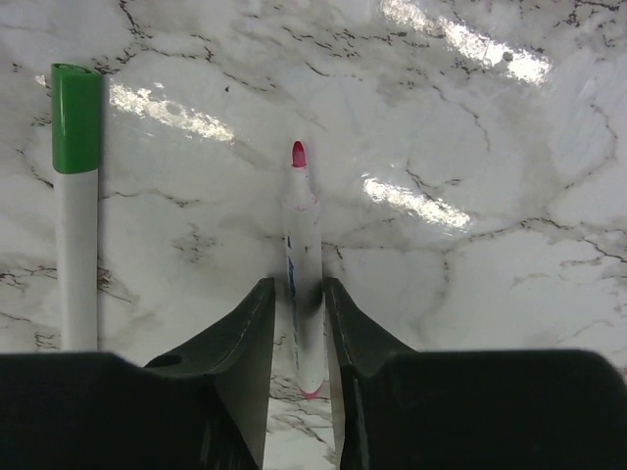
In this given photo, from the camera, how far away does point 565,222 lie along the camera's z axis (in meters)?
0.140

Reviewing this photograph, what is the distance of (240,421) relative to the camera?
0.079m

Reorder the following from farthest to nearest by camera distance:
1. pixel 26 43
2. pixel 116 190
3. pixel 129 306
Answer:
1. pixel 129 306
2. pixel 116 190
3. pixel 26 43

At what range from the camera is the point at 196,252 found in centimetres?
14.4

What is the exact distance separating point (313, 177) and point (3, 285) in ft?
0.428

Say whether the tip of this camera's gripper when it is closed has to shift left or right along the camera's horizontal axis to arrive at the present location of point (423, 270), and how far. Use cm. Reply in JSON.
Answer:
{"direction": "right", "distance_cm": 4.8}

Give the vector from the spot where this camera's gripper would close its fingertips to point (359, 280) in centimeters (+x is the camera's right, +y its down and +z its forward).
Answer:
(2.3, -0.3, 0.2)

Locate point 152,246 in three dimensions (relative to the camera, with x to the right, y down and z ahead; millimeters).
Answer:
(-61, 3, 142)

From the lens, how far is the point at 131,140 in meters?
0.123

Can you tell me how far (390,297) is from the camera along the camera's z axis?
156 mm

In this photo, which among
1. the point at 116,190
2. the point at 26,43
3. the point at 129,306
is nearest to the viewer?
the point at 26,43

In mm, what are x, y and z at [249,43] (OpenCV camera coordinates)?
(-19, -56, 111)

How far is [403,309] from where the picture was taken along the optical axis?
0.159 metres

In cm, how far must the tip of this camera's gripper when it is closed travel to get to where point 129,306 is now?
7.1

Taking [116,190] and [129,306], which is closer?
[116,190]

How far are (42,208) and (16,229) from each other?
0.050ft

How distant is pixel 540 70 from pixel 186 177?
0.117 meters

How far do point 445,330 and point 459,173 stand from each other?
0.232 ft

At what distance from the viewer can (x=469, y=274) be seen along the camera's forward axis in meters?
0.151

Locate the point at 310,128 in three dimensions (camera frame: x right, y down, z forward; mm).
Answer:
(-2, -35, 123)

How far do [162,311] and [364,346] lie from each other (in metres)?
0.106

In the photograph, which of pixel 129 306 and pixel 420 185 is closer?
pixel 420 185

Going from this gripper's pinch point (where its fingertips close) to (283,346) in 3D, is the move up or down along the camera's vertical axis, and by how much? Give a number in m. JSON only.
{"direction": "down", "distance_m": 0.028}

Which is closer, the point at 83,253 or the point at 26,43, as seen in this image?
the point at 26,43

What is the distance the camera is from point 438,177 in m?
0.131

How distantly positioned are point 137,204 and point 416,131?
9.8 cm

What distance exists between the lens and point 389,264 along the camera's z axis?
0.486 feet
